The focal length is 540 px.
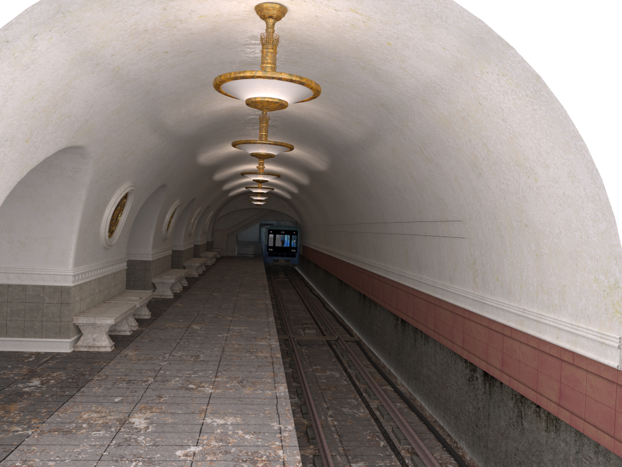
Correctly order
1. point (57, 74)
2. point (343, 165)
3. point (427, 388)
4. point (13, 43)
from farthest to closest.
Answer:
point (343, 165), point (427, 388), point (57, 74), point (13, 43)

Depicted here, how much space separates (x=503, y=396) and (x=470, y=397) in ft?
3.29

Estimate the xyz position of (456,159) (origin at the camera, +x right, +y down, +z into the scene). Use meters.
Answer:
(1.75, -0.89, 6.48)

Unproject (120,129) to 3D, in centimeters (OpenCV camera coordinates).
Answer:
(-255, -139, 721)

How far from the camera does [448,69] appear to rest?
501 centimetres

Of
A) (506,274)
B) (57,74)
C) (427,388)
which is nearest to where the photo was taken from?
(57,74)

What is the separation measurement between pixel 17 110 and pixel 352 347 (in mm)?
10620

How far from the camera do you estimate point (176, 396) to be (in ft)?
20.1

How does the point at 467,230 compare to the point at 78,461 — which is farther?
the point at 467,230

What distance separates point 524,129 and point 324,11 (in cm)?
210

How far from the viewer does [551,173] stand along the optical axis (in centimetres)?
475

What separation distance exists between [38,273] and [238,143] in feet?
11.5

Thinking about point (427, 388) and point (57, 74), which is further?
point (427, 388)

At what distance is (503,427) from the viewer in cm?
640

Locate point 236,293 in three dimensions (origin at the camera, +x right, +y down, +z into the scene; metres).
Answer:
(-2.17, 1.74, 15.68)

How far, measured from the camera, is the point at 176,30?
5221 millimetres

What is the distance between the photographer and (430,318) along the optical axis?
886 cm

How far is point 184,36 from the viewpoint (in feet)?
17.9

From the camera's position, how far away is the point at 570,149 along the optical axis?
433cm

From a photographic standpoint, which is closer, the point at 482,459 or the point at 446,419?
the point at 482,459

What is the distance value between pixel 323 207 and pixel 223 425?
14976mm

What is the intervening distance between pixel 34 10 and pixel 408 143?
499 cm

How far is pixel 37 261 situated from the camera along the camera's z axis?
25.9 ft
